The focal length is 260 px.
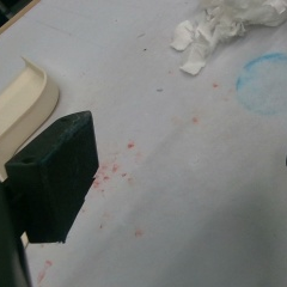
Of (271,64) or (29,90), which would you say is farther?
(29,90)

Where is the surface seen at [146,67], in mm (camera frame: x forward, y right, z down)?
(212, 3, -62)

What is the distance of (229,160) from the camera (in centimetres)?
13.8

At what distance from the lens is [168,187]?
5.79 inches

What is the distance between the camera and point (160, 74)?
200mm

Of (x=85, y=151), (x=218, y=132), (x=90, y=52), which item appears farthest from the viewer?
(x=90, y=52)

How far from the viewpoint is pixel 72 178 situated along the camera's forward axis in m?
0.09

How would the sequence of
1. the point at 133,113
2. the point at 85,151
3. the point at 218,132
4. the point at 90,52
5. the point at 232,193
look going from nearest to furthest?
the point at 85,151
the point at 232,193
the point at 218,132
the point at 133,113
the point at 90,52

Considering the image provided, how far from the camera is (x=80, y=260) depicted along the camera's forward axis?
149mm

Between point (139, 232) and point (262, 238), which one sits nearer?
point (262, 238)

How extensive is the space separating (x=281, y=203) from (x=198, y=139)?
6.0cm

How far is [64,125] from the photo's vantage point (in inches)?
3.86

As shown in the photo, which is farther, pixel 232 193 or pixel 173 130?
pixel 173 130

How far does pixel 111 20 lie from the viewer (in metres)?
0.28

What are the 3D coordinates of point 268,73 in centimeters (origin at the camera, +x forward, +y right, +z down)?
(15.5, 7.9, -4.5)

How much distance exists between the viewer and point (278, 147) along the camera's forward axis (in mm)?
128

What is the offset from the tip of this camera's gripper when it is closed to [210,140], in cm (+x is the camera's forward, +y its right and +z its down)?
(4.4, 2.0, 0.3)

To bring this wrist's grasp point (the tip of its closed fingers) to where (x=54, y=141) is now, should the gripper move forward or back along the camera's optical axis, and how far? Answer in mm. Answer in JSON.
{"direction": "back", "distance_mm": 21}

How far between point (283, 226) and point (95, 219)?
0.10m

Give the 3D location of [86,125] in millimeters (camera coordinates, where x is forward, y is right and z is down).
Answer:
(103, -21, -7)

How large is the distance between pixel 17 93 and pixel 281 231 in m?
0.26

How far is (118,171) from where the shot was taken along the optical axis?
0.17 metres

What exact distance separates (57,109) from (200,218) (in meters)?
0.16

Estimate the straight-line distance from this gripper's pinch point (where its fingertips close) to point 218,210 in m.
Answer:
0.05

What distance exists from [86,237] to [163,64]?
13.6 cm

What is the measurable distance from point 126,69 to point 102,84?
0.078 ft

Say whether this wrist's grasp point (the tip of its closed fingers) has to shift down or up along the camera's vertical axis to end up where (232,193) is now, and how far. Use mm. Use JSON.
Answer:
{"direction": "down", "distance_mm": 30}
